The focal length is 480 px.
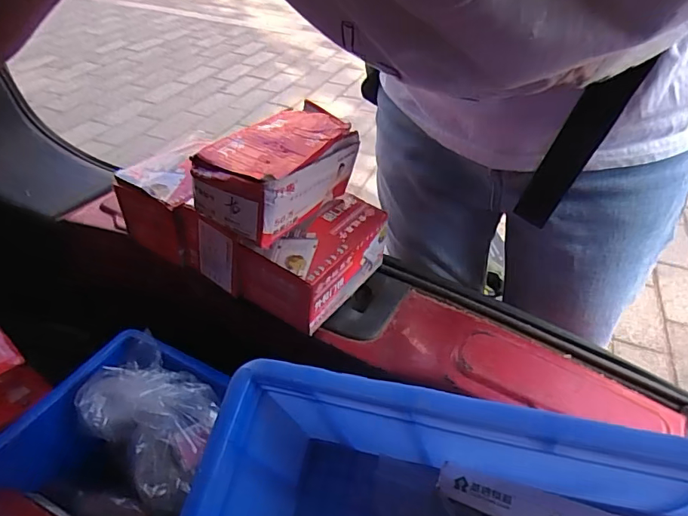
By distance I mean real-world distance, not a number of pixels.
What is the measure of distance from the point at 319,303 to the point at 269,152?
14.4 cm

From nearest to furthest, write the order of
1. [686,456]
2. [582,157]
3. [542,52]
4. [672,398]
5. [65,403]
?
1. [542,52]
2. [686,456]
3. [582,157]
4. [672,398]
5. [65,403]

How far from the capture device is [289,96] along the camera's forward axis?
2.602 meters

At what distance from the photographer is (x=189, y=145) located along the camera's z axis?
2087mm

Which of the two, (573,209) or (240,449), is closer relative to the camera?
(240,449)

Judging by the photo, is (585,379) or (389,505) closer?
(389,505)

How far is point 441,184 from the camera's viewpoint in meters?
0.517

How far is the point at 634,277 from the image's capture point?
1.596 feet

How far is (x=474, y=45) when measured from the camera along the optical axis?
198 mm

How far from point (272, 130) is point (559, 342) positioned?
13.74 inches

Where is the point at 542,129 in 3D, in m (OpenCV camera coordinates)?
(0.165, -0.107, 0.398)

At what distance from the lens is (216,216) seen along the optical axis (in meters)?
0.425

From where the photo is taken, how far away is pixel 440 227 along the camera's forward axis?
1.765 feet

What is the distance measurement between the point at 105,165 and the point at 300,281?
0.398 m

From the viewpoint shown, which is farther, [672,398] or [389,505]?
[672,398]

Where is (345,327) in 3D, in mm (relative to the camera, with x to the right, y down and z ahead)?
(1, 70, 487)

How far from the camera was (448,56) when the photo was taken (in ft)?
0.696

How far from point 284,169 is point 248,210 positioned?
0.151 ft

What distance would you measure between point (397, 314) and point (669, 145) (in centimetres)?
28.6

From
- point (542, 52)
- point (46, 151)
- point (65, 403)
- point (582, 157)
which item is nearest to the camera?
point (542, 52)

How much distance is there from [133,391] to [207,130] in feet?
6.326

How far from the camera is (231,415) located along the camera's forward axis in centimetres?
30.4

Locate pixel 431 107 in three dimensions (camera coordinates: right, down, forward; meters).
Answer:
(0.082, -0.141, 0.449)
